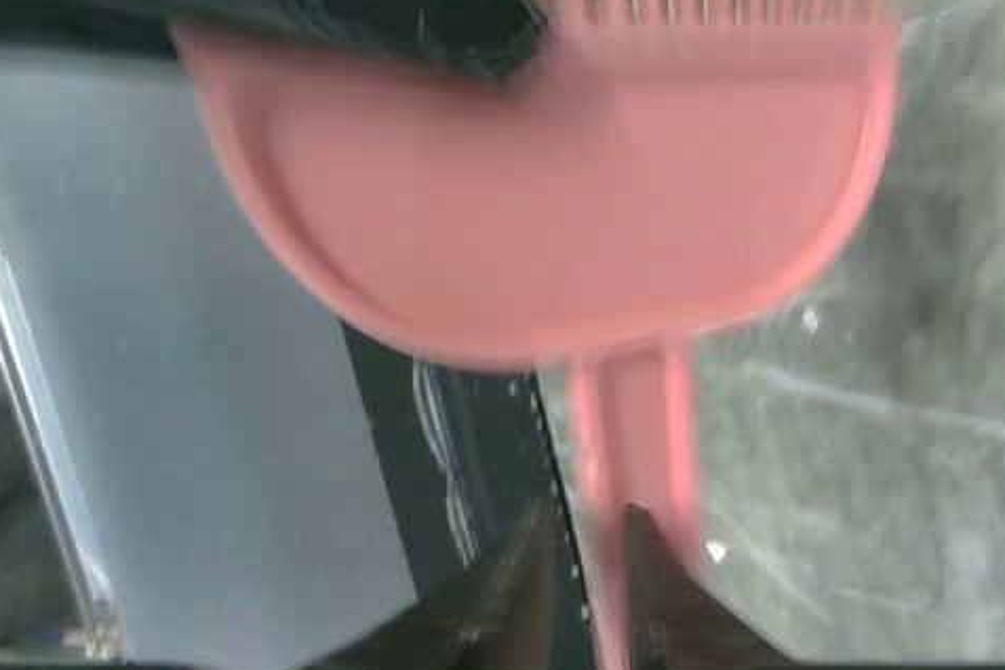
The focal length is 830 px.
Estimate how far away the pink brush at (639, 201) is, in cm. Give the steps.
Real span ~ 7.9 cm
Endpoints: (429, 357), (883, 21)
Span in the image = sqrt((883 - 429)**2 + (357 - 21)**2) = 565 px
Distance from the camera = focal length * real span / span in the image = 830 * 7.9 / 565 = 11.6 cm
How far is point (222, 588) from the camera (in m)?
0.577
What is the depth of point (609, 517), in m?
0.142
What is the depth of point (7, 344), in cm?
69.0
